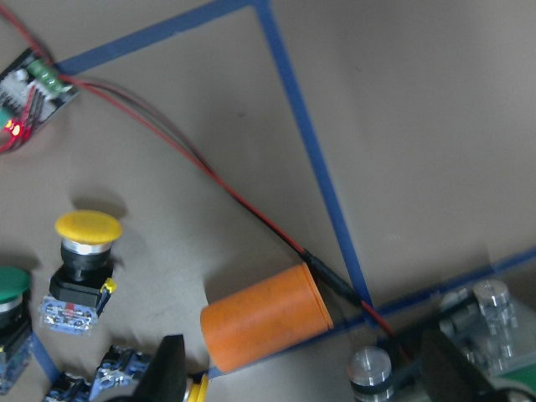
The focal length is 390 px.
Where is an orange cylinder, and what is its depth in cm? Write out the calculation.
Position in the image: (280, 311)
Endpoints: (206, 344), (319, 294)
Size in pixels = √((319 − 206)² + (344 − 294)²) = 124 px
Physical size ≈ 8.1 cm
Depth = focal length × physical size ÷ size in pixels = 390 × 8.1 ÷ 124 = 25.5 cm
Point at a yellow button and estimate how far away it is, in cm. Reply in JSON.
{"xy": [80, 226], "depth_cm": 23.7}
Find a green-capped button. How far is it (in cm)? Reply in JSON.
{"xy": [13, 278], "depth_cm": 25.6}
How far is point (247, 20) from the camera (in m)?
0.24
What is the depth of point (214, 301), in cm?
28.9
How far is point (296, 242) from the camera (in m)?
0.28
